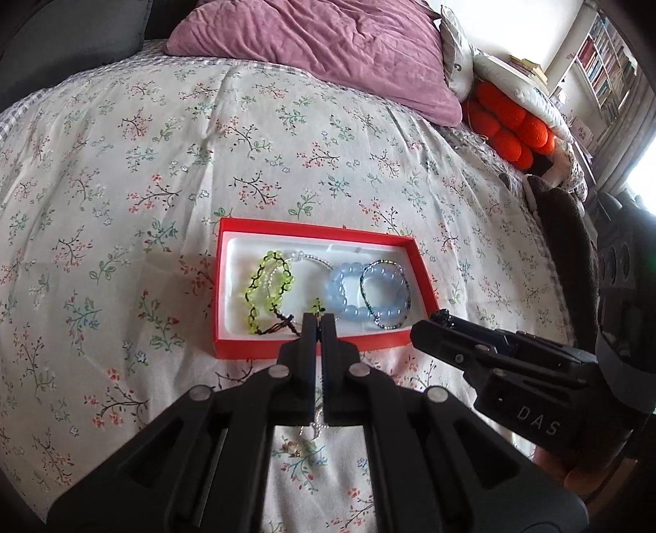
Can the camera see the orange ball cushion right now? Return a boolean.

True

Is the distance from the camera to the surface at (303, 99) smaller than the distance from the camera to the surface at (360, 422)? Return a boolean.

False

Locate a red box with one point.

(271, 347)

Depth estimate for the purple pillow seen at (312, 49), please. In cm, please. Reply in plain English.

The image puts the purple pillow seen at (312, 49) at a depth of 42.8 cm.

